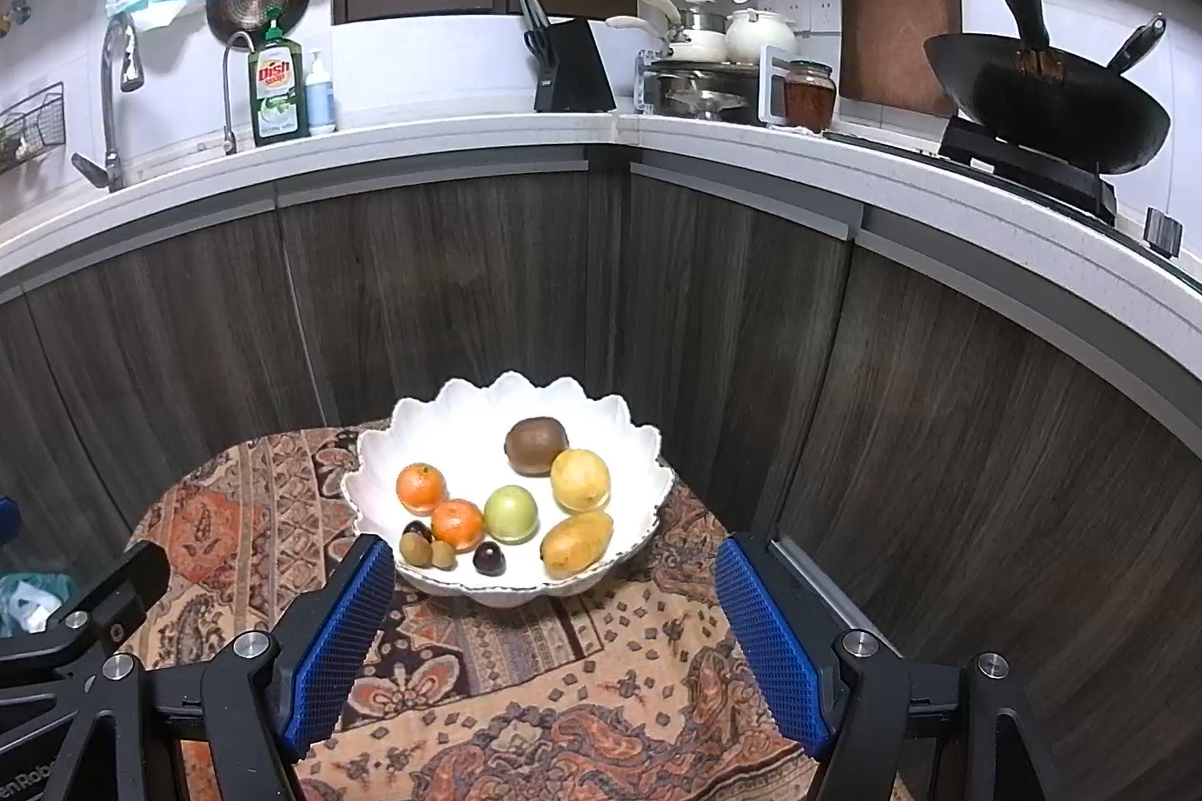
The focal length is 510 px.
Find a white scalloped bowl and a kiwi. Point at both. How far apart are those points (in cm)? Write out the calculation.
White scalloped bowl: pixel (456, 430), depth ≈ 52.9 cm
Kiwi: pixel (535, 442), depth ≈ 48.9 cm
Offset across the image ≈ 8.5 cm
Depth offset = 52.9 - 48.9 = 4.0 cm
Straight-line distance = sqrt(offset across the image^2 + depth offset^2) = sqrt(8.5^2 + 4.0^2) = 9.4 cm
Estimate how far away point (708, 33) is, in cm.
88.7
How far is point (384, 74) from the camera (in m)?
0.88
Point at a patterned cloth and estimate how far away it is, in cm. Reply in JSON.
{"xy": [590, 749], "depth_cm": 27.8}
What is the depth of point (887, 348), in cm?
33.6
